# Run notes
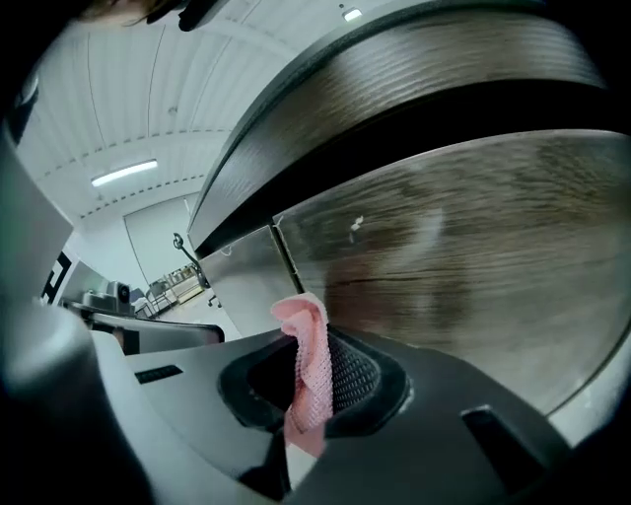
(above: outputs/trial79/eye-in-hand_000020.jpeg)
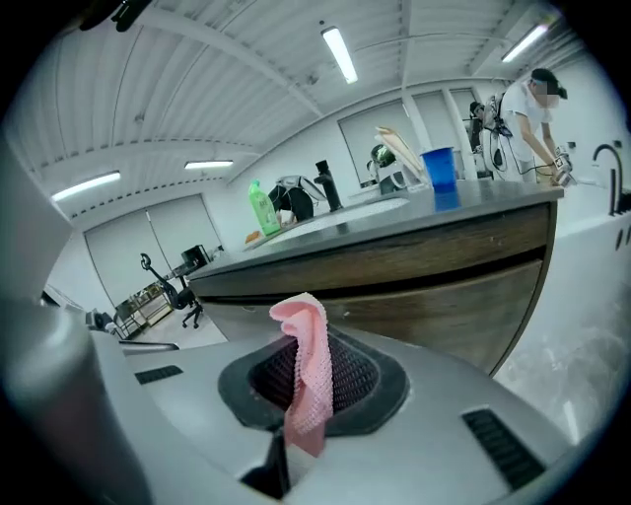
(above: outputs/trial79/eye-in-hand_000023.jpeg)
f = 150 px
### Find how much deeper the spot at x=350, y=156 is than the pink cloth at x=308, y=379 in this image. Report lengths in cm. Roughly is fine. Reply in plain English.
It's 301cm deeper.

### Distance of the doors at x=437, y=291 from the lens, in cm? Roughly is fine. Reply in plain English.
I'd say 15cm.

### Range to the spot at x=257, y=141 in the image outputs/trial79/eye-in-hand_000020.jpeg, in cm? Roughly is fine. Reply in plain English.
I'd say 10cm.

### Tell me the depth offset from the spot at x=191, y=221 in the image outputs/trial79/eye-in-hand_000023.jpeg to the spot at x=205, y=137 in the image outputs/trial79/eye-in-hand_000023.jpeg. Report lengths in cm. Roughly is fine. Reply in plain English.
Estimated -144cm.

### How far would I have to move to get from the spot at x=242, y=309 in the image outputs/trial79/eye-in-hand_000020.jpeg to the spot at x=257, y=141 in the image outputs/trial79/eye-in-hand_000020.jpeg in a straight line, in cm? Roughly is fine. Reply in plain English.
~29cm

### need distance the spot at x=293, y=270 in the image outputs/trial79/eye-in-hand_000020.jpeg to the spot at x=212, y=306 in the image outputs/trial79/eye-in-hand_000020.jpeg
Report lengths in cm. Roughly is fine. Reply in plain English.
The distance is about 241cm.

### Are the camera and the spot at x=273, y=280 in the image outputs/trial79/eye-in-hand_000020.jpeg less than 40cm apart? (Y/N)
Y

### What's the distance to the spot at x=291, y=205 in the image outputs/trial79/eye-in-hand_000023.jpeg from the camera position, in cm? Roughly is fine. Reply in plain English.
Somewhere near 186cm.

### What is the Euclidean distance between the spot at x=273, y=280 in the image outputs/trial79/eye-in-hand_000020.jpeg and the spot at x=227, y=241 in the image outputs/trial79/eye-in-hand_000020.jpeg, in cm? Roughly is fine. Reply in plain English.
Close to 11cm.

